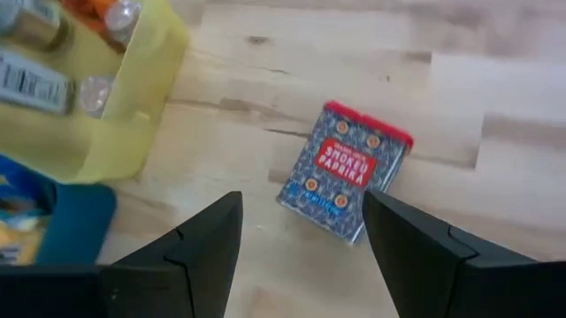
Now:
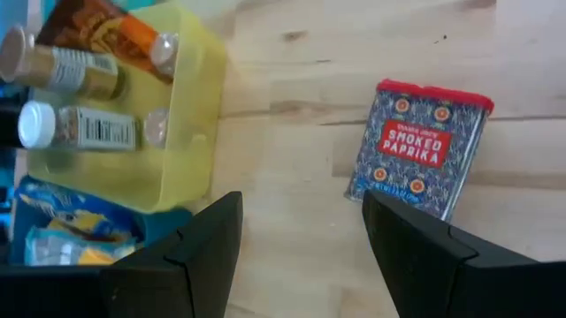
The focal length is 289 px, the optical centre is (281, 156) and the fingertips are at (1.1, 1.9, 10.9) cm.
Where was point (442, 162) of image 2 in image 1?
[365, 184]
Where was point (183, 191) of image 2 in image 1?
[111, 167]
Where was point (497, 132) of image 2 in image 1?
[412, 166]
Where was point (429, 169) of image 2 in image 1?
[353, 187]
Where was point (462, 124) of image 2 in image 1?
[387, 154]
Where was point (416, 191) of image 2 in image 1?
[339, 205]
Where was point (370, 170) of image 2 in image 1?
[304, 180]
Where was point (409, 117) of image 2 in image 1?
[346, 139]
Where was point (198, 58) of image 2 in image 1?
[158, 36]
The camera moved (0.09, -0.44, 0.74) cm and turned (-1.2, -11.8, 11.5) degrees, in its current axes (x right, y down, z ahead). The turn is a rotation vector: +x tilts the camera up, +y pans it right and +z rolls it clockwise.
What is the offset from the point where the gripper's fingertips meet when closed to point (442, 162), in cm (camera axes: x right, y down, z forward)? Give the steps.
Match in image 1: (365, 184)
Lens distortion: small
Corrected for the turn = (365, 184) rotated by (1.2, 11.8, -11.5) degrees = (438, 155)
Parallax in y = 155 - 162 = -7 px, too small to triangulate
Depth: about 16.4 cm
Right of the camera = (x - centre x) * depth / focal length = (442 - 281) * 16.4 / 289 = 9.1 cm
Down from the camera = (y - centre y) * depth / focal length = (162 - 156) * 16.4 / 289 = 0.3 cm
From the fingertips = (right, down, depth) - fingertips = (9.1, 0.3, 16.4) - (1.1, 1.9, 10.9) = (8.0, -1.6, 5.5) cm
Between the fingers? no
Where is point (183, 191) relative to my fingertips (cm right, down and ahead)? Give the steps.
Match in image 1: (111, 167)
Lens distortion: small
Corrected for the turn = (111, 167) rotated by (1.2, 11.8, -11.5) degrees = (188, 185)
Parallax in y = 185 - 191 = -6 px, too small to triangulate
Depth: about 26.5 cm
Right of the camera = (x - centre x) * depth / focal length = (183 - 281) * 26.5 / 289 = -9.0 cm
Down from the camera = (y - centre y) * depth / focal length = (191 - 156) * 26.5 / 289 = 3.2 cm
From the fingertips = (right, down, depth) - fingertips = (-9.0, 3.2, 26.5) - (1.1, 1.9, 10.9) = (-10.1, 1.3, 15.6) cm
Between the fingers? no
